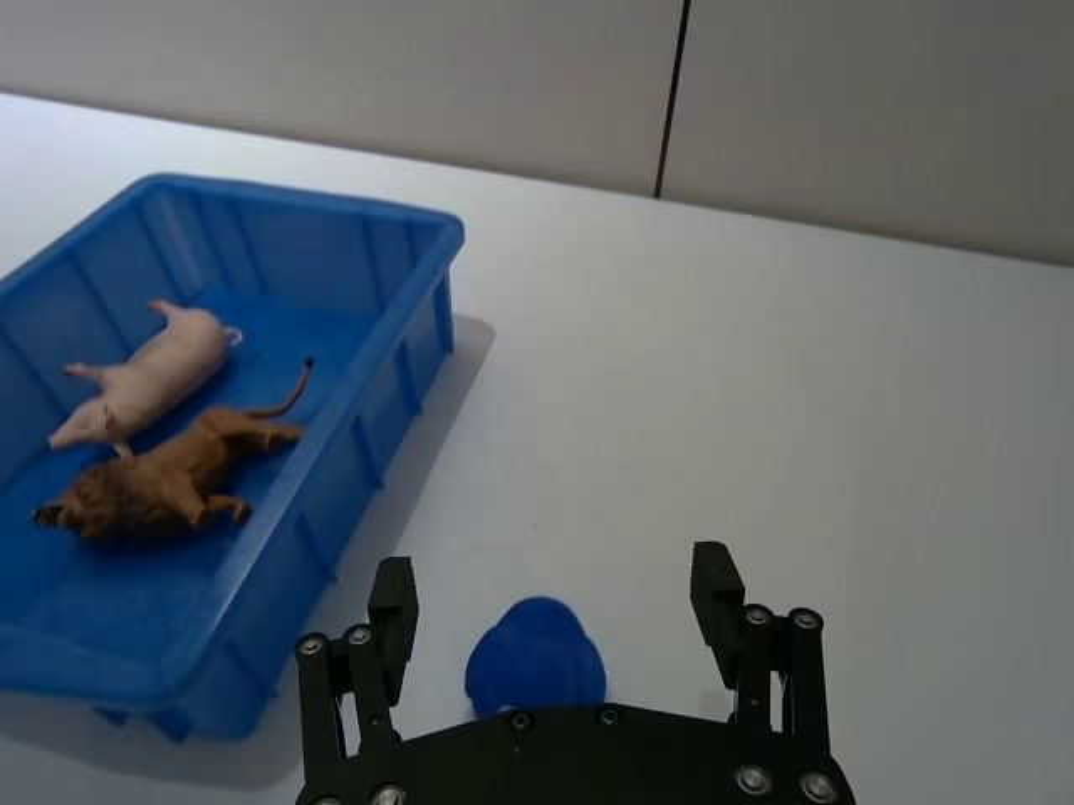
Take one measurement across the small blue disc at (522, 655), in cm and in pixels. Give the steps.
Actual span ≈ 4.3 cm
Opposite edges: (468, 662), (595, 646)
Apparent span = √((595 - 468)² + (662 - 646)²) = 128 px
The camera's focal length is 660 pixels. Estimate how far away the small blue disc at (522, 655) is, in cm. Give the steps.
Depth = focal length · actual span / apparent span = 660 · 4.3 / 128 = 22.2 cm
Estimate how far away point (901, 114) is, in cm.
39.0
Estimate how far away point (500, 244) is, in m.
0.426
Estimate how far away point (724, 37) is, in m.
0.392
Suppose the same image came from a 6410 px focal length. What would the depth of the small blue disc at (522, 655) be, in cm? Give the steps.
Depth = focal length · actual span / apparent span = 6410 · 4.3 / 128 = 215.3 cm
